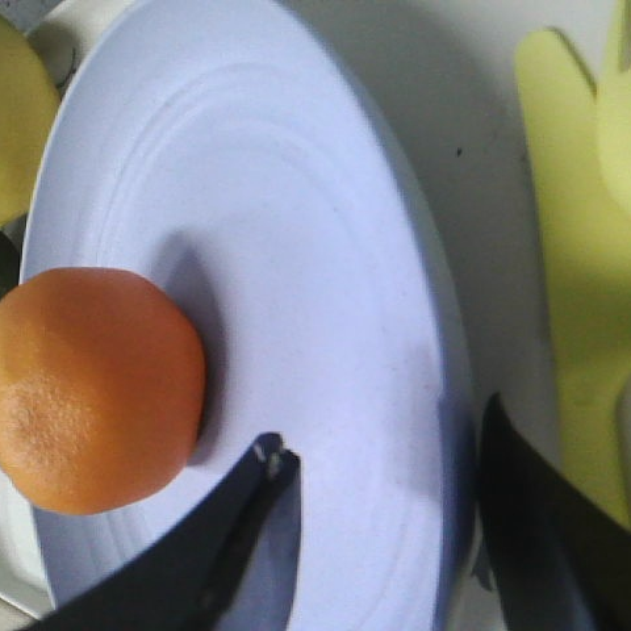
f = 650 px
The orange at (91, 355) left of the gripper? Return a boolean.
True

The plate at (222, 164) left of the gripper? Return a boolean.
True

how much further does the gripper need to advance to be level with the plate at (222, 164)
The plate at (222, 164): 98mm.

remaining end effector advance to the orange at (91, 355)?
Still 56mm.

